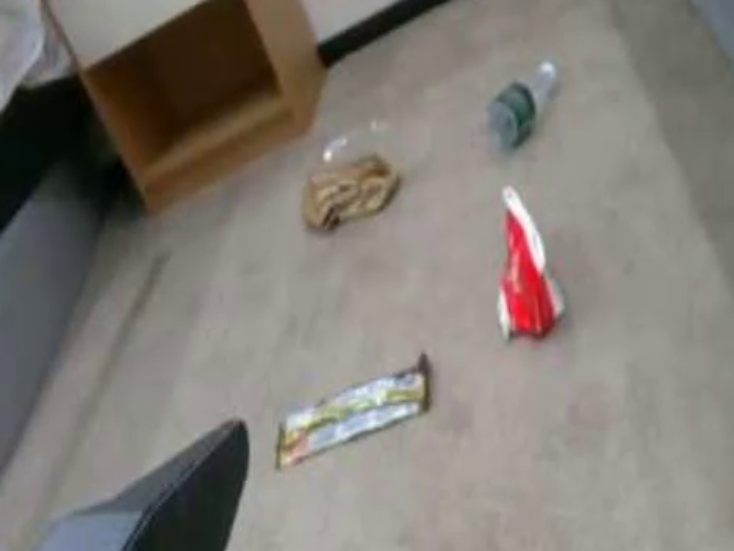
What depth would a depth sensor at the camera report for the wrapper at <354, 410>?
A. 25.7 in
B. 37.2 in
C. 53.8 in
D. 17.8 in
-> B
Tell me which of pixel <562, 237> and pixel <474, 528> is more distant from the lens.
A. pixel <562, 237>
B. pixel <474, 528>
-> A
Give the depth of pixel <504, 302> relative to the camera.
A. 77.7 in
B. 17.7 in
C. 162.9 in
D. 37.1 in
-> D
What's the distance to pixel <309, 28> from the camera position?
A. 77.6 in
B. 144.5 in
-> A
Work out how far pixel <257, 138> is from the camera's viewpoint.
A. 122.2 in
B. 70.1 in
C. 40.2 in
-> B
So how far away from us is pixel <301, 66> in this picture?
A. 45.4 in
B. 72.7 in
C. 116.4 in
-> B
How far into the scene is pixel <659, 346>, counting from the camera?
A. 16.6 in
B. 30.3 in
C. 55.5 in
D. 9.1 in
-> B
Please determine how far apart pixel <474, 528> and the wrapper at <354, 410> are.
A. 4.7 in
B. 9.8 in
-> B
